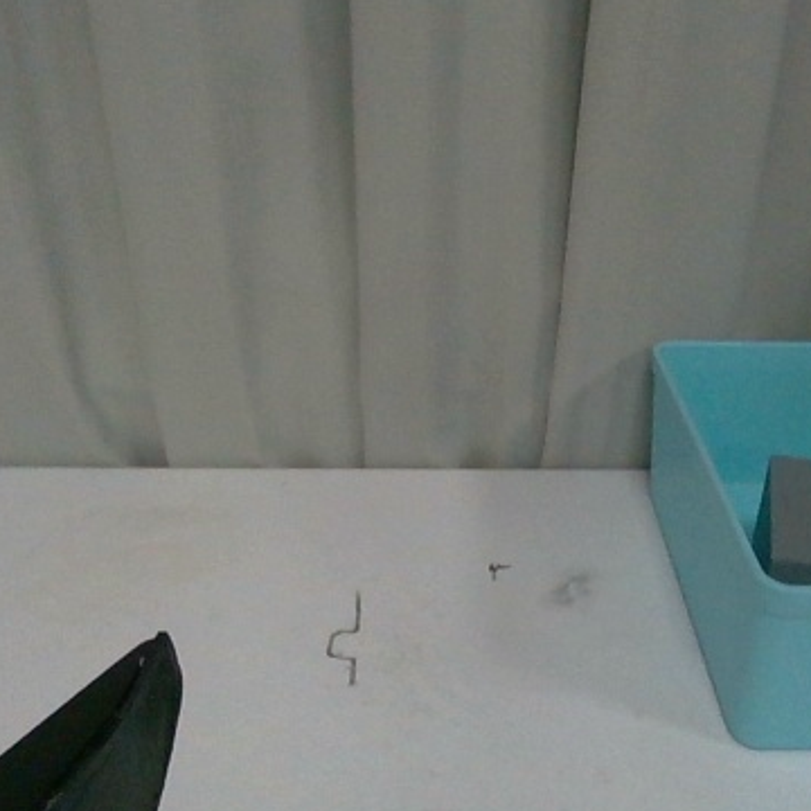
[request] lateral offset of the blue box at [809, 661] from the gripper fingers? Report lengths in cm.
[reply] Right by 14.4 cm.
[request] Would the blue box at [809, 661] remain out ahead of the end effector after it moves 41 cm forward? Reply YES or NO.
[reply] NO.
